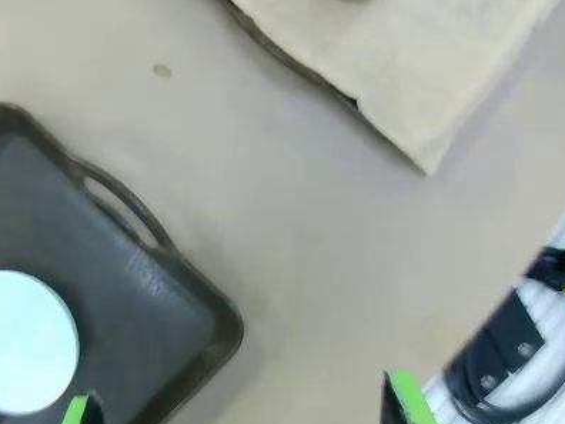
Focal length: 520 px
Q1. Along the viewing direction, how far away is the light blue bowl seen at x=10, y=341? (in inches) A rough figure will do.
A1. about 14 in

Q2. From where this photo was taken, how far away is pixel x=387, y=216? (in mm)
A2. about 437 mm

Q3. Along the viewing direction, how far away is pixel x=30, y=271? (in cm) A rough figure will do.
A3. about 40 cm

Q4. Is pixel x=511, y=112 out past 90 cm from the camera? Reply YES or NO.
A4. NO

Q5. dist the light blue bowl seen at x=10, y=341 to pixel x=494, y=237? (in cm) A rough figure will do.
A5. about 42 cm

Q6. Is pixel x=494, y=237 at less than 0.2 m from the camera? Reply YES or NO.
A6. NO

